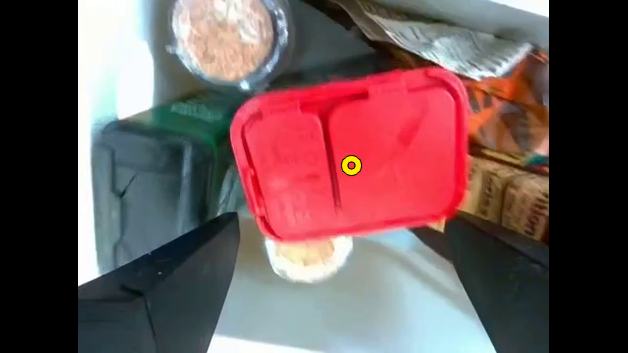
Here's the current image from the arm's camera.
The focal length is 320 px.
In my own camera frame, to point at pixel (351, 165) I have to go up.
